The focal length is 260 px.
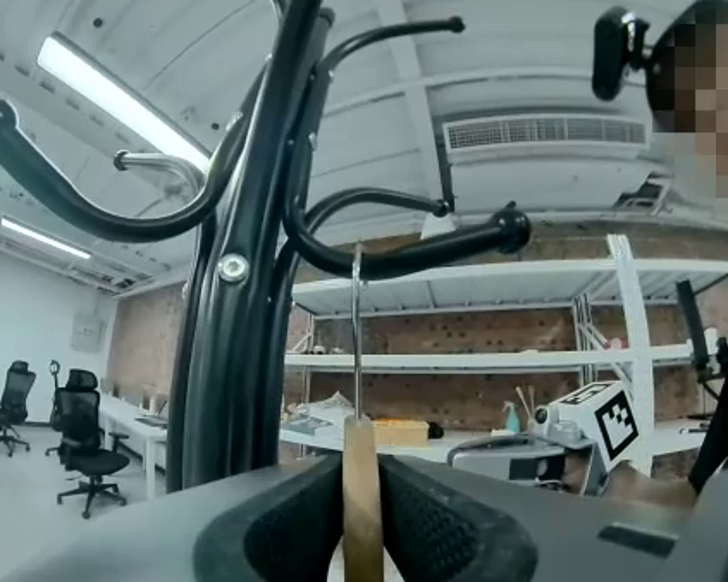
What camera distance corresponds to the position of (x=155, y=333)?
2.934m

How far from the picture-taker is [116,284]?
359.5 centimetres

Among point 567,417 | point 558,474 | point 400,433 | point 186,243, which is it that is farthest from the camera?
point 186,243

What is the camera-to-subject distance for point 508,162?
1448 mm

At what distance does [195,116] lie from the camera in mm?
1415

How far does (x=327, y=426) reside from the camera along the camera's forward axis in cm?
128.6

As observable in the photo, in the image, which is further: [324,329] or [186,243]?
[186,243]

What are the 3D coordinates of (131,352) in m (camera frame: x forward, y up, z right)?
(3.032, -0.801, -3.516)

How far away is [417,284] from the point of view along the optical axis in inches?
55.01

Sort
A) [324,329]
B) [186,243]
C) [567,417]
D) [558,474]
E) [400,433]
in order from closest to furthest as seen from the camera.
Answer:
[558,474]
[567,417]
[400,433]
[324,329]
[186,243]

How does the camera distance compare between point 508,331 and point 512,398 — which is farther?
point 508,331

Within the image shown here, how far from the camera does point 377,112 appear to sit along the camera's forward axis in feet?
5.006

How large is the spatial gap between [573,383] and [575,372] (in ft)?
0.234

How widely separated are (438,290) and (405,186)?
105.7 centimetres

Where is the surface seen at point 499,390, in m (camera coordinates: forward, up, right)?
(1.513, -0.619, 0.897)

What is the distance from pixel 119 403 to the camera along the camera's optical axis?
2.346m

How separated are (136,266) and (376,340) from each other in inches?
145.06

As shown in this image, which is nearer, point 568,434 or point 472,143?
point 568,434

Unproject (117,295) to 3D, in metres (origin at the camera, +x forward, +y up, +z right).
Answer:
(3.630, 0.094, -4.424)

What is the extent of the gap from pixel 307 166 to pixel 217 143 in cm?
208.7

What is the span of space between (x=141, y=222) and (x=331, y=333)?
1996 millimetres

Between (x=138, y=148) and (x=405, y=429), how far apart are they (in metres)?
2.672

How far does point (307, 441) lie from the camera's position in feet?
3.702
